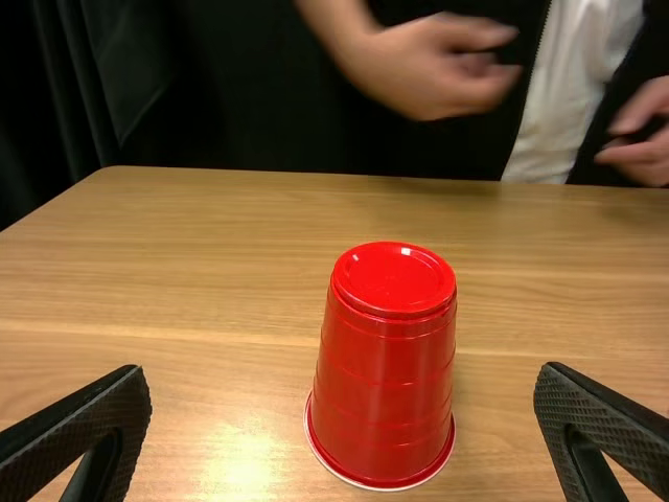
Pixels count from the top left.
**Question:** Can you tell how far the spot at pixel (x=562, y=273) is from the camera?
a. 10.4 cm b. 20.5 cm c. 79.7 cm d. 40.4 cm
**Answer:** d

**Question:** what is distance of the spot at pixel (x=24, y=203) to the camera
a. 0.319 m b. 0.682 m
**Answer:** b

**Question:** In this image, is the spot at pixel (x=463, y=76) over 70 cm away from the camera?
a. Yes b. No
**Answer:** b

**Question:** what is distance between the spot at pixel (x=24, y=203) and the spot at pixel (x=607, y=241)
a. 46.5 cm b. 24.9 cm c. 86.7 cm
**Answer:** c

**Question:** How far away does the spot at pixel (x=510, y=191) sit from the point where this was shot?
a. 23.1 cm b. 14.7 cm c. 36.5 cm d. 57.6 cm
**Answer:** d

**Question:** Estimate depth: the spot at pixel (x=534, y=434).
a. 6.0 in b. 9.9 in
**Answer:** b

